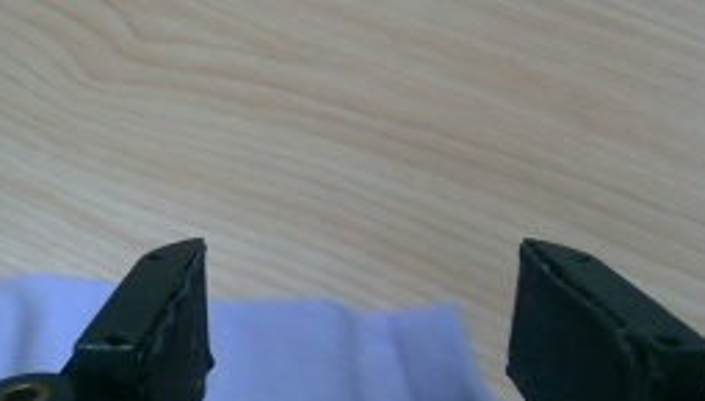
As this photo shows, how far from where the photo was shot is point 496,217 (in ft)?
0.595

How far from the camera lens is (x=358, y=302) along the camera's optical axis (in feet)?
0.535

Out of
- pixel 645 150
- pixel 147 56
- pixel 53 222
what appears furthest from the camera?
pixel 147 56

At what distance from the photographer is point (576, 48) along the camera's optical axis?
8.87 inches

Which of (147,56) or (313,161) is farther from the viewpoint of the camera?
(147,56)

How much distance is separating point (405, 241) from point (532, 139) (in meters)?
0.058

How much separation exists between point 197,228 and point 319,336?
5.1 cm

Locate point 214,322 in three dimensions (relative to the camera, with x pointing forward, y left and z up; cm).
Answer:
(15.7, 3.7, -3.3)

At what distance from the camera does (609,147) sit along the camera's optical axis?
19.8 cm

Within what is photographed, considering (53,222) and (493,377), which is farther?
(53,222)

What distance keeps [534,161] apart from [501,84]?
0.035 m

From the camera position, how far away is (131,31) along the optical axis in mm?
228

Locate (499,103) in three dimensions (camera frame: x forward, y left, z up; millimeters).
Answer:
(209, -49, 32)

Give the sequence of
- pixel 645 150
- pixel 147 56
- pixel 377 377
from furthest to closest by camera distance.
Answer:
1. pixel 147 56
2. pixel 645 150
3. pixel 377 377

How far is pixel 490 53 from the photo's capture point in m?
0.223

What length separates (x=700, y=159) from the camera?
0.196m

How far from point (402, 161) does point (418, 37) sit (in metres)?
0.059

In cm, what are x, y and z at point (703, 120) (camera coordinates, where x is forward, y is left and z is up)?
(20.6, -11.4, 2.6)

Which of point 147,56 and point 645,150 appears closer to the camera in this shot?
point 645,150

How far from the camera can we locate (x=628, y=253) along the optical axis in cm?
17.5

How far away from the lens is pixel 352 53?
22.2cm

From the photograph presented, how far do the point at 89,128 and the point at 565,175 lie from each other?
15.5 cm

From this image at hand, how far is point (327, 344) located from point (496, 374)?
0.142 ft
